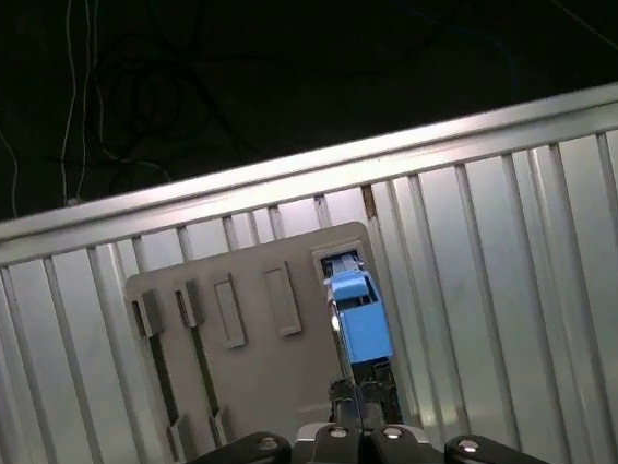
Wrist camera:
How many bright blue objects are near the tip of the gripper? There is one bright blue object near the tip of the gripper.
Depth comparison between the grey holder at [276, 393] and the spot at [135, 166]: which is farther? The spot at [135, 166] is further away.
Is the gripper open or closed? It looks closed
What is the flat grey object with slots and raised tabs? A grey plastic board or holder
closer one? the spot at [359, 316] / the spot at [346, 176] The spot at [359, 316] is closer.
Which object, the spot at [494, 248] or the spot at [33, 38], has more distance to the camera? the spot at [33, 38]
